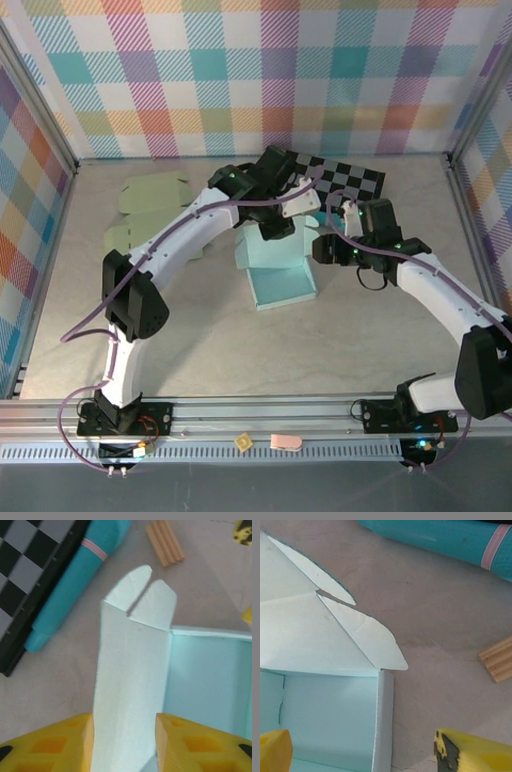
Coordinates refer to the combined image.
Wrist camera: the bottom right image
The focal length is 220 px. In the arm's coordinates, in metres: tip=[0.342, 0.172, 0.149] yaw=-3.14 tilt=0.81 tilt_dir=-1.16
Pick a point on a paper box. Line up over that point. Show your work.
Paper box: at (328, 719)
Going straight down, the gripper lands at: (415, 727)
Offset right in the picture: about -0.097 m
Offset up in the picture: about 0.007 m
Picture right, in the arm's axes = (cos(yaw), sin(yaw)) = (cos(-3.14), sin(-3.14)) = (-1.000, -0.002)
Picture up, in the arm's axes = (-sin(yaw), cos(yaw)) = (0.002, -1.000)
Move = offset right * picture right + offset up * picture up = -0.097 * (-1.000, -0.002) + 0.007 * (0.002, -1.000) = (0.097, -0.007) m
New position = tip + move = (0.342, 0.172) + (0.097, -0.007) = (0.439, 0.165) m
Length of the move = sqrt(0.097^2 + (-0.007)^2) = 0.097 m
Already lined up (within 0.02 m)? 0.097 >= 0.02, so no
